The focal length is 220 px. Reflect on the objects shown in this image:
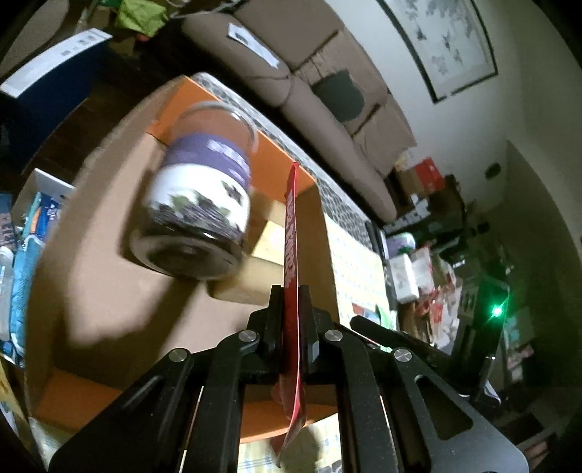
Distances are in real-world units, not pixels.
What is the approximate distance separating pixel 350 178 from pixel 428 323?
898mm

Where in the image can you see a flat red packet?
(291, 233)

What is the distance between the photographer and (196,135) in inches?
6.85

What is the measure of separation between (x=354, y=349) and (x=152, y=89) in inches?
45.26

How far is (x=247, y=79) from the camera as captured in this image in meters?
0.756

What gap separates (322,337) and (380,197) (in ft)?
5.085

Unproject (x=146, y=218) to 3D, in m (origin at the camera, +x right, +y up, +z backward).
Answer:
(-0.100, 0.012, -0.134)

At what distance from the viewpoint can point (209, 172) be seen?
0.157 m

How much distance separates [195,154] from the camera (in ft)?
0.529

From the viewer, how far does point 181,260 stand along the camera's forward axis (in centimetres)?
16.3

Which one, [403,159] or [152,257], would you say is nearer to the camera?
[152,257]

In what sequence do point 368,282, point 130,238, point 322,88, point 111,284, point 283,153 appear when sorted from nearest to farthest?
point 111,284
point 130,238
point 283,153
point 368,282
point 322,88

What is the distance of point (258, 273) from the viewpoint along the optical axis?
0.678 feet

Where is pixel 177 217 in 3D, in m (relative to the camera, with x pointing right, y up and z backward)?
(-0.073, 0.012, -0.134)

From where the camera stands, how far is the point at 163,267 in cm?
17.1

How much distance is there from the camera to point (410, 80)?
135.9 centimetres

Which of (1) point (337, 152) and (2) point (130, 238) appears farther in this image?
(1) point (337, 152)

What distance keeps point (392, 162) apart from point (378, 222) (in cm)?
59.6
